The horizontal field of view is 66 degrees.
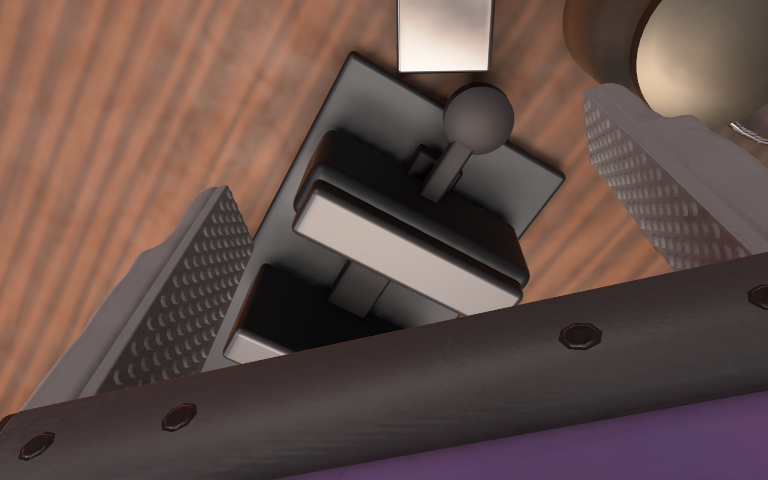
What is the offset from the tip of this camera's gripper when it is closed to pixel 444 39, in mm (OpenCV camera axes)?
(28, -95, 155)

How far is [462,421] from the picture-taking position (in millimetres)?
61

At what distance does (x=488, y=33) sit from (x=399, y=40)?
0.051 m

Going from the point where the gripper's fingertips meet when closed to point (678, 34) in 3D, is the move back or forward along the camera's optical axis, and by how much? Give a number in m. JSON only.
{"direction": "forward", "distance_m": 0.084}

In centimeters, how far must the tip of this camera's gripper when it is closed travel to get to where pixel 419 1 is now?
18.4

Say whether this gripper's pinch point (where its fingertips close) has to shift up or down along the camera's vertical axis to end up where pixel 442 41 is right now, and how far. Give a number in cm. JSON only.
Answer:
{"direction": "up", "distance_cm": 9.4}

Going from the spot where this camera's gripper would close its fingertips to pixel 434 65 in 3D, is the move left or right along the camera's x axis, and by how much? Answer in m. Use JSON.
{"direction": "right", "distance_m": 0.023}

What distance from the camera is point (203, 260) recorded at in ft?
0.517

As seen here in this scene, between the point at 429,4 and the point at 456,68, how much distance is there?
0.128ft

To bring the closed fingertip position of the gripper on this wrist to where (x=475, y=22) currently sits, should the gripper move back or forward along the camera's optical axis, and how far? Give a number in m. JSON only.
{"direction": "forward", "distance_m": 0.150}

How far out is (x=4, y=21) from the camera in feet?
1.311

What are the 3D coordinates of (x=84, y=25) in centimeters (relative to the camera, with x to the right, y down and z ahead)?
(-20.3, -14.6, 39.9)

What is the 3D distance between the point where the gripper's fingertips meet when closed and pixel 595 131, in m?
0.057

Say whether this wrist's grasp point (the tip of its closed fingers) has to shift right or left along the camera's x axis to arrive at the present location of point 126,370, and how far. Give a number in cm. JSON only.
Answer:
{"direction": "left", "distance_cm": 5.8}

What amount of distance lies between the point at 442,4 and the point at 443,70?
0.120 ft

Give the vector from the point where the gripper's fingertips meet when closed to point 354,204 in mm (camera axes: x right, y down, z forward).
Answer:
(-24, 0, 161)

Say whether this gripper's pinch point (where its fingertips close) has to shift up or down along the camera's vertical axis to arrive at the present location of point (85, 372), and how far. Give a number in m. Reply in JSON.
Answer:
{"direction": "down", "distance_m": 0.046}

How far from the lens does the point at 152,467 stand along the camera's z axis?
0.068 m

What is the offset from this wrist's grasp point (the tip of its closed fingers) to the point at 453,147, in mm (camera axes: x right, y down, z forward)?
(37, -38, 191)

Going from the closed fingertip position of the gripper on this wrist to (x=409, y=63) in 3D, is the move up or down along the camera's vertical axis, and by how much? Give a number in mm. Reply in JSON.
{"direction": "up", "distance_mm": 83}
